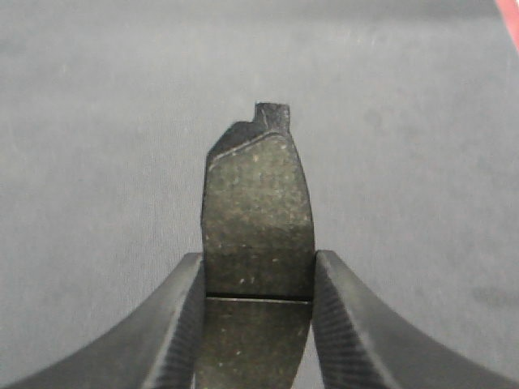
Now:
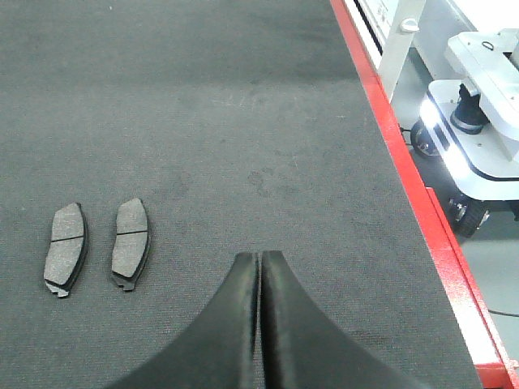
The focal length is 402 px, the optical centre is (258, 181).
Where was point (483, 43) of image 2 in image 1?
out of view
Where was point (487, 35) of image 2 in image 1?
out of view
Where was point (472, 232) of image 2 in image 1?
out of view
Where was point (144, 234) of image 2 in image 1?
hidden
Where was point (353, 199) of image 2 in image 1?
[491, 146]
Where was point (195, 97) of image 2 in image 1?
[308, 33]
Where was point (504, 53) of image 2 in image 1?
out of view
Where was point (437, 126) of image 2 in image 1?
out of view
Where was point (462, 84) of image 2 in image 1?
out of view
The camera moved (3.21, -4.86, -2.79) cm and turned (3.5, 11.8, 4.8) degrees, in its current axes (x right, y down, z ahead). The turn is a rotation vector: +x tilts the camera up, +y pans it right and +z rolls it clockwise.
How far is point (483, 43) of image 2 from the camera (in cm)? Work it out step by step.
Same point in image 1: out of view, so can't triangulate
Depth ≈ 127.6 cm
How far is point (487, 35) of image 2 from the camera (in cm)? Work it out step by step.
Same point in image 1: out of view, so can't triangulate
Depth ≈ 130.9 cm
